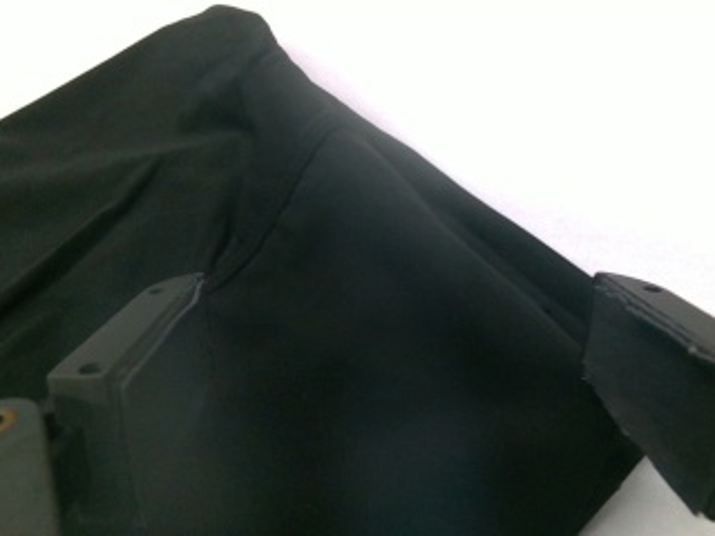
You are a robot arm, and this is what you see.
Range to the surface at <394, 311>?
About 12.5 centimetres

Using depth, how far is the surface at <175, 130> from the surface at <530, 94>?
About 13.8 centimetres

Which one's further back, the surface at <702, 293> or the surface at <470, 83>?
The surface at <470, 83>

Tell me how far into the scene the surface at <213, 161> sits, measured from the camera.
About 17.5 centimetres

